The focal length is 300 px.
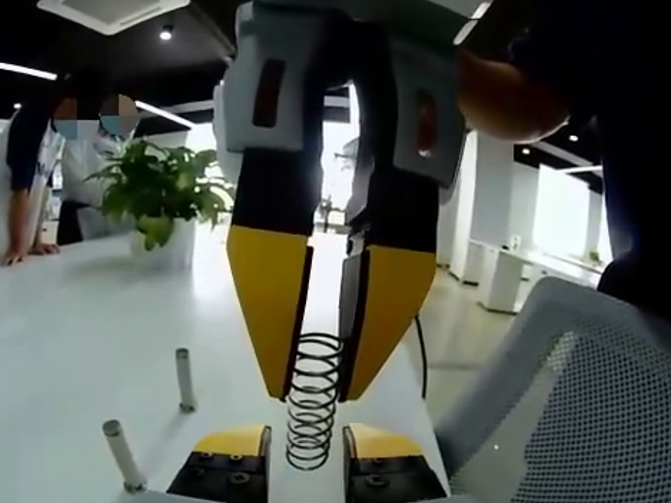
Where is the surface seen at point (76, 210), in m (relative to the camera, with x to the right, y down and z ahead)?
(-1.114, -0.221, 0.951)

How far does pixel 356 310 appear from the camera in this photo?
0.258ft

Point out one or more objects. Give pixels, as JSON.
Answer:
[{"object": "grey mesh chair", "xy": [620, 432]}, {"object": "silvery coiled wire spring", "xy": [312, 415]}, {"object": "white tabletop", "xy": [6, 362]}]

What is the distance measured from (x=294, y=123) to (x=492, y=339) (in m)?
2.823

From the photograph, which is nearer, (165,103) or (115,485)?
(115,485)

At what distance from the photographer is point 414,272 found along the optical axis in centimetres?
8.0

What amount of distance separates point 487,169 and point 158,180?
4.807m

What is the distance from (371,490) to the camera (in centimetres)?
6.2

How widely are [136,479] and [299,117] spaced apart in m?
0.209

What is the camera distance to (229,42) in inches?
115.60

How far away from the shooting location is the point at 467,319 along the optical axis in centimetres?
287.7

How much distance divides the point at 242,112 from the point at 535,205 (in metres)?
5.358

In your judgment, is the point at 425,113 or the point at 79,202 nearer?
the point at 425,113

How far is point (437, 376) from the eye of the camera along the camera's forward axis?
174.4 cm

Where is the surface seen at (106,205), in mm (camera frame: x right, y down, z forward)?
(-553, -133, 579)

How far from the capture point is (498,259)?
307.7cm

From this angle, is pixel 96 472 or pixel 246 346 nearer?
pixel 96 472

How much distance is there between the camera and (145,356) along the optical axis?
274mm
